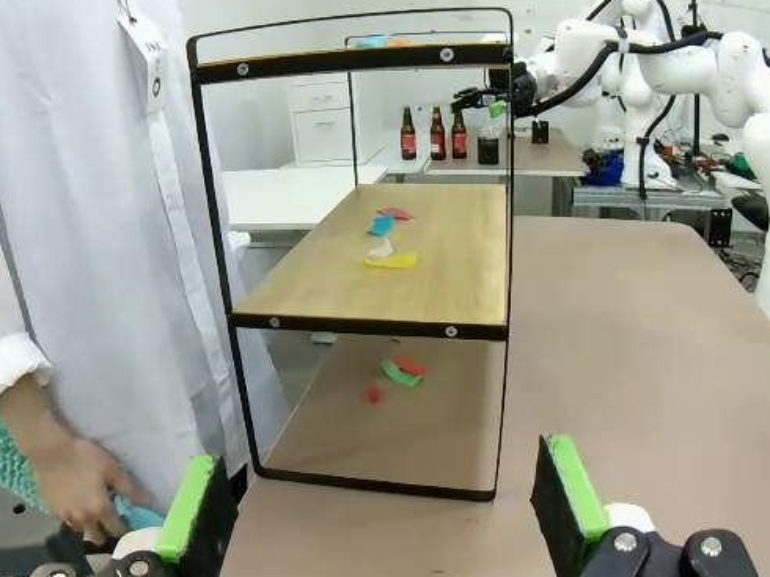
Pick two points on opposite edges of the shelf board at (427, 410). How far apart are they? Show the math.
Physical span ≈ 20.6 cm
Edges: (302, 398), (501, 418)
Span in pixels = √((501 - 302)² + (418 - 398)²) = 200 px
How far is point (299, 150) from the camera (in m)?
2.057
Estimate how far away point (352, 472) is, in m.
0.480
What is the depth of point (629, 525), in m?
0.097
